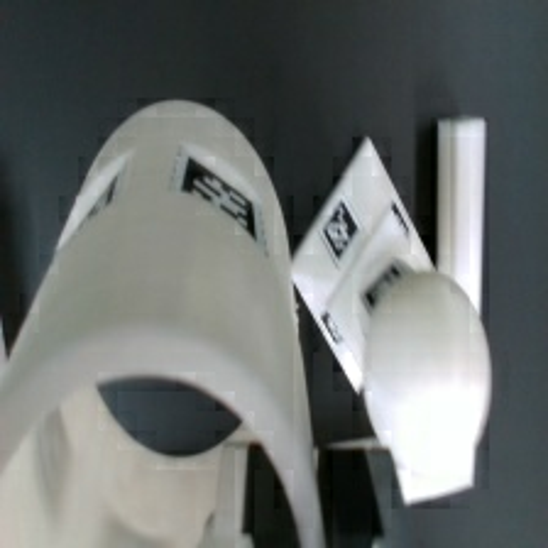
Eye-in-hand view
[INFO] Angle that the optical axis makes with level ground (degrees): 75
